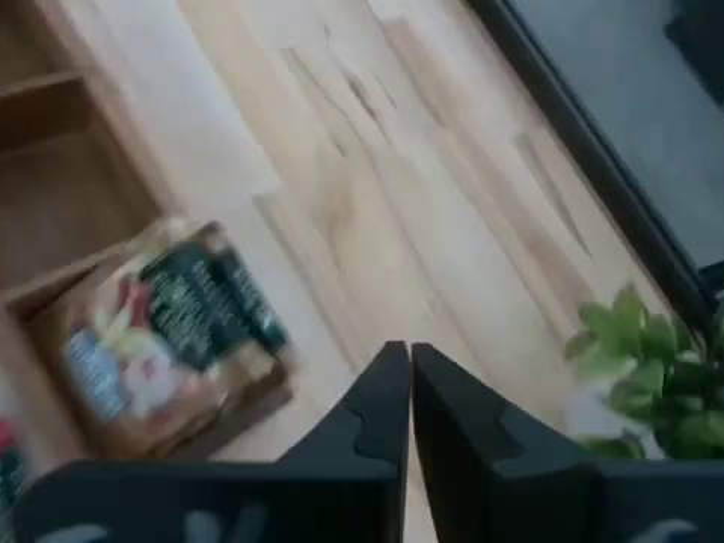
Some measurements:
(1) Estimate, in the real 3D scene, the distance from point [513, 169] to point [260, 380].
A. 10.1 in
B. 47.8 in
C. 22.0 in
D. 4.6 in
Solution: A.
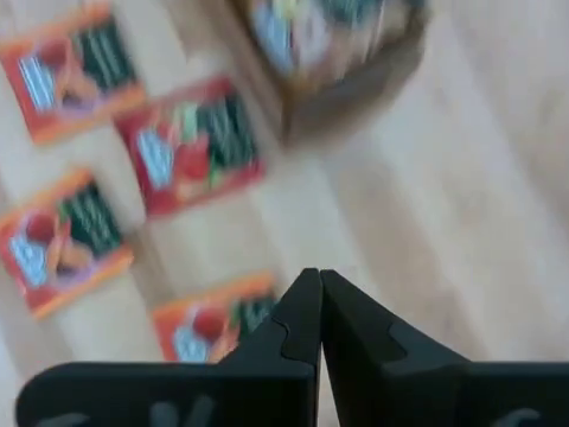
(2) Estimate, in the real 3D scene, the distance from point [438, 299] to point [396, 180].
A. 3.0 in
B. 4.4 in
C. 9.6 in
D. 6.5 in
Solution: A.
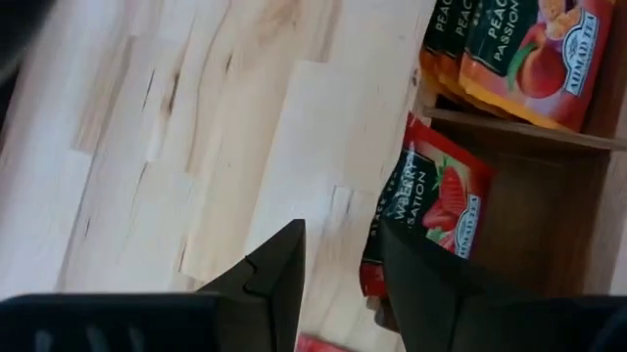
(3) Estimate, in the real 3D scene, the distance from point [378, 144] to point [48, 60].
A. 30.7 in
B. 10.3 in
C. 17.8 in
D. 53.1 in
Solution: B.
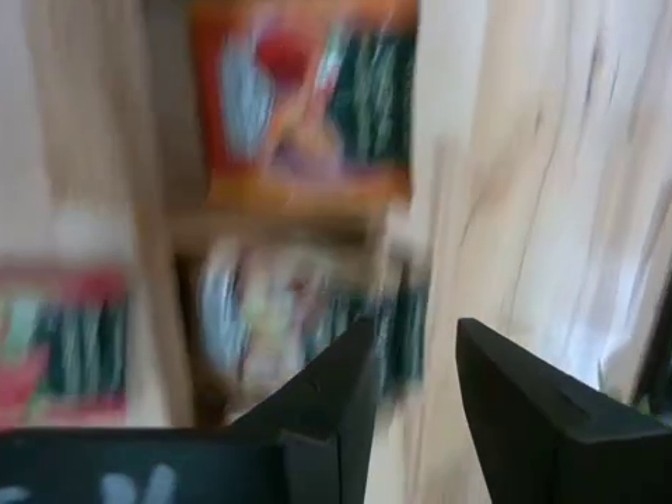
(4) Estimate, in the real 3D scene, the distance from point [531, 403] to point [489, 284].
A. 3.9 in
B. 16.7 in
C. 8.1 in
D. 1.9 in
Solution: C.
